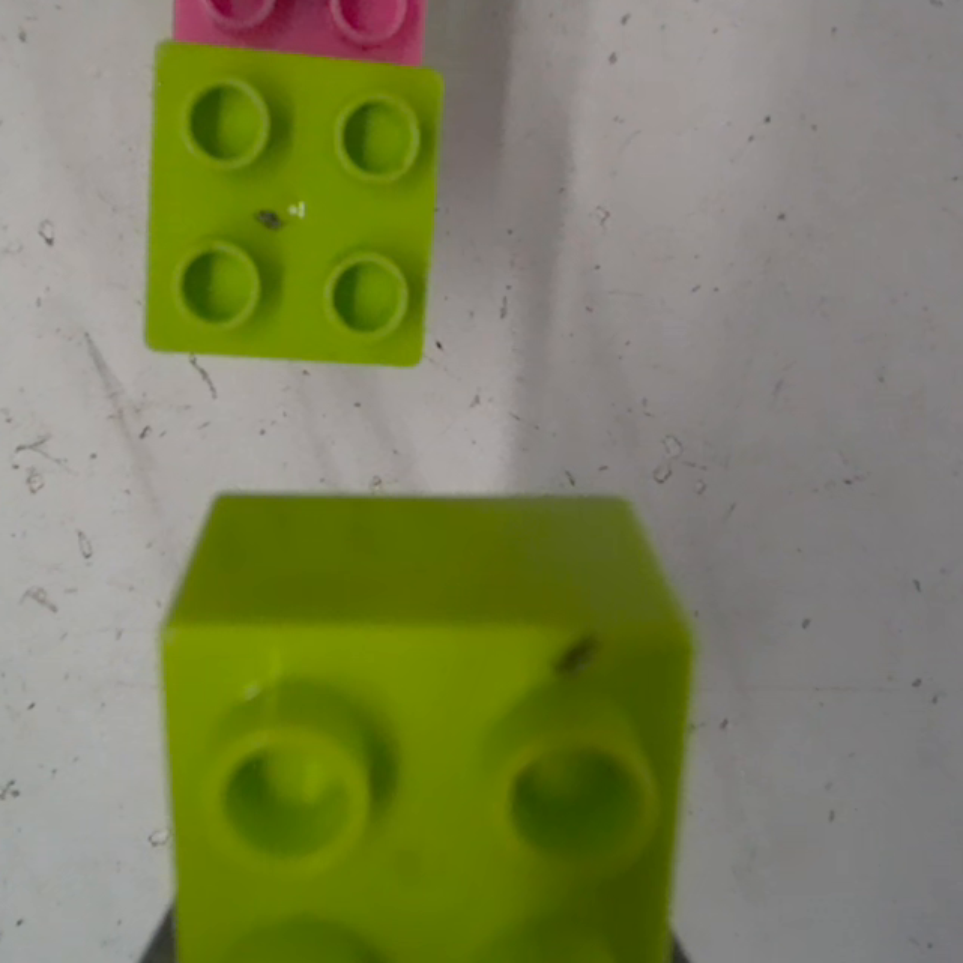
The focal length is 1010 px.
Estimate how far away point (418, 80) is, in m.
0.116
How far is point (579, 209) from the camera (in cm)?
17.7
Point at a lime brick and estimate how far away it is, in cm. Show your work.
Location: (290, 185)
Endpoints: (151, 195), (433, 214)
Span in pixels = sqrt((433 - 151)^2 + (214 - 195)^2) = 283 px
True span: about 3.2 cm
Distance = focal length * true span / span in pixels = 1010 * 3.2 / 283 = 11.4 cm
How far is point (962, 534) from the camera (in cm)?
20.2
